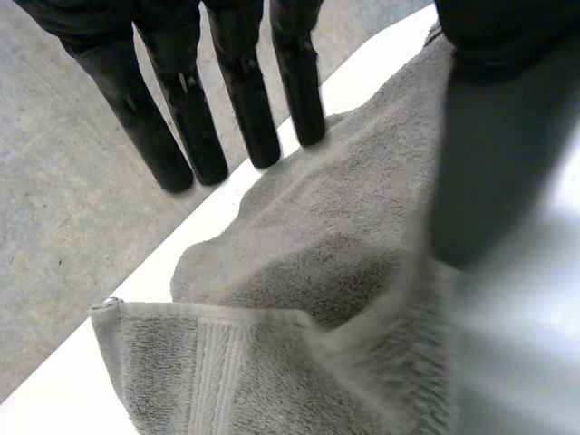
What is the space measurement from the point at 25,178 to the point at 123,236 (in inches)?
6.92

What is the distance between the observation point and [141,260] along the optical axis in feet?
2.183

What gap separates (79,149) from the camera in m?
0.604

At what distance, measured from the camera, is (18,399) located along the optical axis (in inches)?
20.94

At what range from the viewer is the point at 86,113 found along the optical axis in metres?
0.606

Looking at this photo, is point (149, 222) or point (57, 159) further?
point (149, 222)

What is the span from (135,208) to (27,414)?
34.2 centimetres

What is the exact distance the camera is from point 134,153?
2.131 ft

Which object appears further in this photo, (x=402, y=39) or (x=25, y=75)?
(x=402, y=39)

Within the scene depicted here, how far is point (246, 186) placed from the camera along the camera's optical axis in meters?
0.616

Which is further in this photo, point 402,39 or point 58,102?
point 402,39

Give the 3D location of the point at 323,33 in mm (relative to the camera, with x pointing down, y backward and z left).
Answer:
(-443, -840, -76)

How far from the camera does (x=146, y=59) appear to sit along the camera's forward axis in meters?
0.645

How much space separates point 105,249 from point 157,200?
0.413 ft

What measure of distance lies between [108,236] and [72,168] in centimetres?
13.1

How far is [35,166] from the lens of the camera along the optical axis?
0.574m

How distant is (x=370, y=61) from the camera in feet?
2.353

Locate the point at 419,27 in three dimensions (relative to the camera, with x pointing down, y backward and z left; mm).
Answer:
(-363, -663, -241)

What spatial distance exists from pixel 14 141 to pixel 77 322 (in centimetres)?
31.5

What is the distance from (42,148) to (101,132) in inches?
3.70

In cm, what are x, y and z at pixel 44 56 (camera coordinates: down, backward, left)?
(-26.6, -57.1, 39.8)
